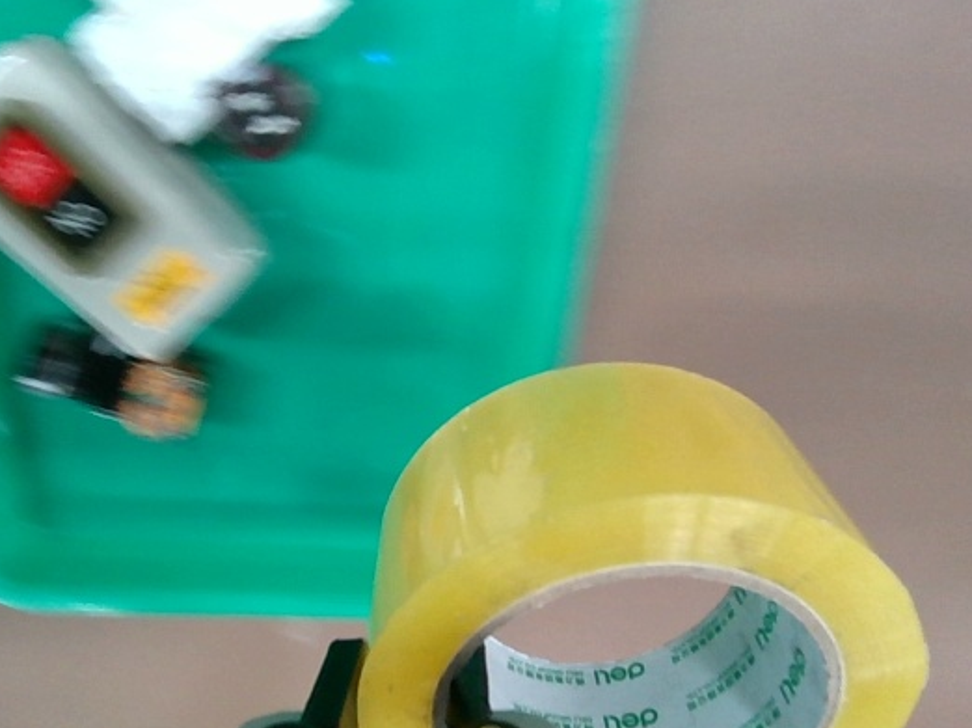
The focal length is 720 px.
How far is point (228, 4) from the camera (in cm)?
22.6
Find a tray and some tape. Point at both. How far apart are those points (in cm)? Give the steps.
Tray: at (432, 213), depth ≈ 29.3 cm
Tape: at (585, 475), depth ≈ 11.9 cm
Offset across the image ≈ 9.5 cm
Depth offset = 29.3 − 11.9 = 17.4 cm
Distance = √(offset across the image² + depth offset²) = √(9.5² + 17.4²) = 19.8 cm
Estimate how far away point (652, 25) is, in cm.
27.2
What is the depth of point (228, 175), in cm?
27.9
